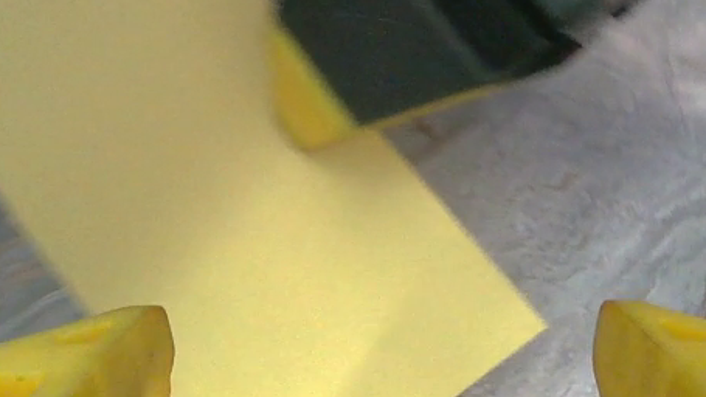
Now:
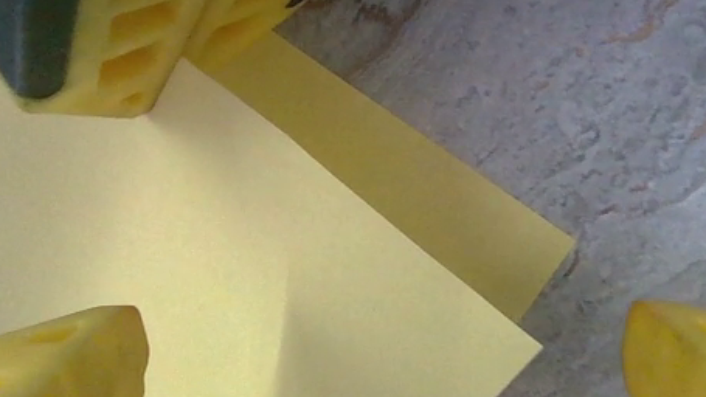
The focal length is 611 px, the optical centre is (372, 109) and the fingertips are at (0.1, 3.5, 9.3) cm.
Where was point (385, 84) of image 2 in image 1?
[428, 174]
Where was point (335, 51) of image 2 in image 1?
[401, 144]
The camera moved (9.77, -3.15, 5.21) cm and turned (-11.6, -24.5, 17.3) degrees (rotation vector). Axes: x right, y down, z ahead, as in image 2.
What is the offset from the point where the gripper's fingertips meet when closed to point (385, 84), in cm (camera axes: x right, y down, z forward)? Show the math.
Match in image 1: (428, 174)
Lens distortion: small
Without the rotation = (428, 174) rotated by (11.6, 24.5, -17.3) degrees = (718, -17)
Parallax in x = 718 - 385 = 333 px
Pixels from centre = 718 - 372 = 346 px
Depth = (focal length * move right - pixels from centre * move ahead) / parallax = (611 * 9.77 - 346 * 5.21) / 333 = (5969.47 - 1802.66) / 333 = 4166.81 / 333 = 12.5 cm
Right of the camera = (x - centre x) * depth / focal length = (385 - 372) * 12.5 / 611 = 0.3 cm
Down from the camera = (y - centre y) * depth / focal length = (84 - 109) * 12.5 / 611 = -0.5 cm
From the fingertips = (right, down, depth) - fingertips = (0.3, -0.5, 12.5) - (0.1, 3.5, 9.3) = (0.2, -4.0, 3.2) cm
Would closing now pinch that exact spot? no
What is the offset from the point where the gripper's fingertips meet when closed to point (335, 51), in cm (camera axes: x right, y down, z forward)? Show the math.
Match in image 1: (401, 144)
Lens distortion: small
Without the rotation = (401, 144) rotated by (11.6, 24.5, -17.3) degrees = (675, -39)
Parallax in x = 675 - 335 = 340 px
Pixels from centre = 675 - 372 = 303 px
Depth = (focal length * move right - pixels from centre * move ahead) / parallax = (611 * 9.77 - 303 * 5.21) / 340 = (5969.47 - 1578.63) / 340 = 4390.84 / 340 = 12.9 cm
Right of the camera = (x - centre x) * depth / focal length = (335 - 372) * 12.9 / 611 = -0.8 cm
Down from the camera = (y - centre y) * depth / focal length = (51 - 109) * 12.9 / 611 = -1.2 cm
From the fingertips = (right, down, depth) - fingertips = (-0.8, -1.2, 12.9) - (0.1, 3.5, 9.3) = (-0.9, -4.7, 3.6) cm
Would closing now pinch that exact spot? no
